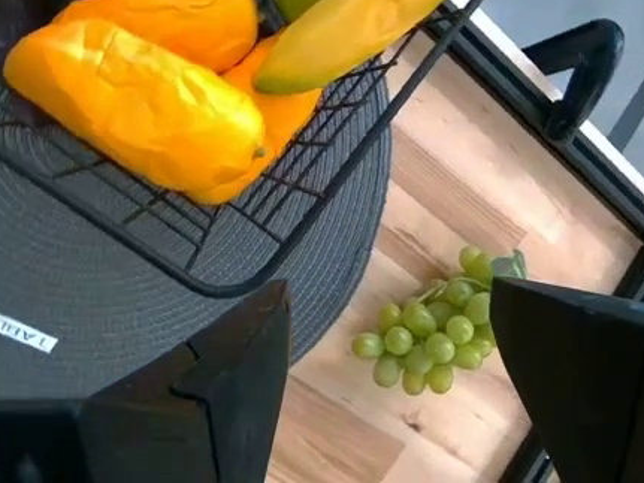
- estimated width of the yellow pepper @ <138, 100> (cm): 5.2
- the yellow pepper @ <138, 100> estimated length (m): 0.110
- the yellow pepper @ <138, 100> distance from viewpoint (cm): 20.4
